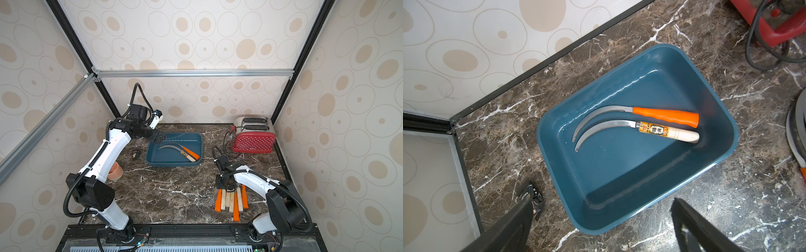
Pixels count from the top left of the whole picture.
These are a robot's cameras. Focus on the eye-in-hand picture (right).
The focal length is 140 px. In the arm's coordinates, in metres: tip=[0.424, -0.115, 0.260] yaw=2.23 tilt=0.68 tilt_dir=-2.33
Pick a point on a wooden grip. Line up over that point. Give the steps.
Wooden grip: at (675, 134)
Spot straight below the gripper: (615, 170)
Error right in the image ≈ 0.133 m
Error up in the image ≈ 0.073 m
Image right, in the arm's axes = (cos(yaw), sin(yaw)) = (cos(2.23), sin(2.23)) = (-0.612, 0.790)
Image up, in the arm's axes = (-sin(yaw), cos(yaw)) = (-0.790, -0.612)
Move = error right × image right + error up × image up = 0.133 × (-0.612, 0.790) + 0.073 × (-0.790, -0.612) = (-0.139, 0.060) m
Target = tip + move = (0.424, -0.115) + (-0.139, 0.060) = (0.285, -0.055) m
Length of the move = √((-0.139)² + 0.060²) = 0.151 m
Lined up before moving (within 0.02 m)? 0.151 ≥ 0.02, so no
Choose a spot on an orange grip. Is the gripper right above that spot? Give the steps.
Orange grip: at (664, 115)
Spot straight below the gripper: (615, 170)
Error right in the image ≈ 0.116 m
Error up in the image ≈ 0.115 m
Image right, in the arm's axes = (cos(yaw), sin(yaw)) = (cos(2.23), sin(2.23)) = (-0.612, 0.790)
Image up, in the arm's axes = (-sin(yaw), cos(yaw)) = (-0.790, -0.612)
Move = error right × image right + error up × image up = 0.116 × (-0.612, 0.790) + 0.115 × (-0.790, -0.612) = (-0.162, 0.021) m
Target = tip + move = (0.424, -0.115) + (-0.162, 0.021) = (0.262, -0.094) m
Length of the move = √((-0.162)² + 0.021²) = 0.163 m
Lined up (within 0.02 m)? 0.163 ≥ 0.02, so no
